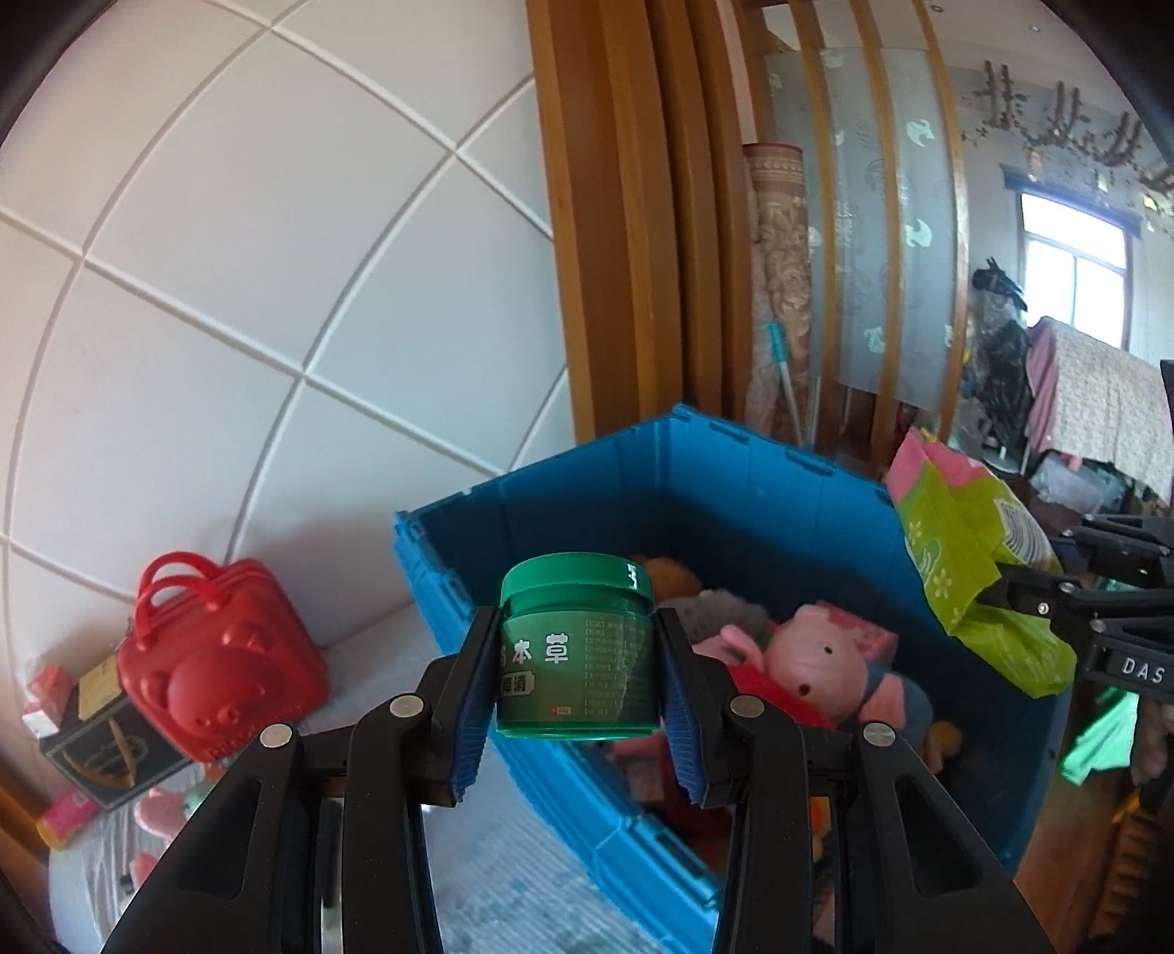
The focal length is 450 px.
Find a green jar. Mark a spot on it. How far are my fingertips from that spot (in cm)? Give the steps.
Where the fingertips would meet: pixel (580, 619), depth ~ 13.1 cm
Green jar: pixel (577, 627), depth ~ 9.8 cm
Forward = object depth - fingertip depth = 9.8 - 13.1 = -3.3 cm
Right of the fingertips ~ -0.1 cm
Down from the fingertips ~ -0.7 cm
Straight-line distance = sqrt(forward**2 + right**2 + down**2) = sqrt((-3.3)**2 + (-0.1)**2 + (-0.7)**2) = 3.4 cm
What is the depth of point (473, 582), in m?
0.520
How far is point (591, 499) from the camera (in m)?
0.583
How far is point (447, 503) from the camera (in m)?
0.474
